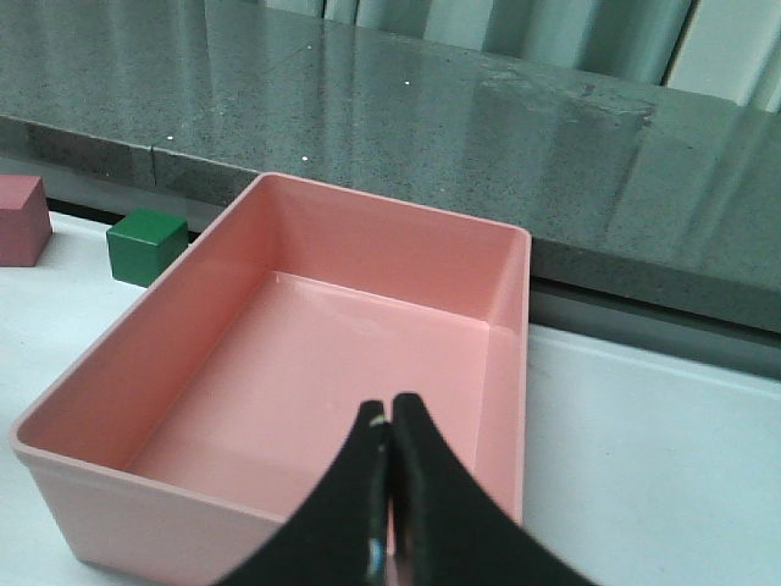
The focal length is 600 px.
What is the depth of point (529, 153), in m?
0.675
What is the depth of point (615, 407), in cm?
48.8
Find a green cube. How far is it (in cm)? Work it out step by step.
Pixel: (148, 241)
Endpoints: (112, 274), (172, 214)
Size in pixels = √((172 − 112)² + (274 − 214)²) = 85 px
Physical size ≈ 7.4 cm
Depth = focal length × physical size ÷ size in pixels = 600 × 7.4 ÷ 85 = 52.2 cm
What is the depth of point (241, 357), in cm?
47.2
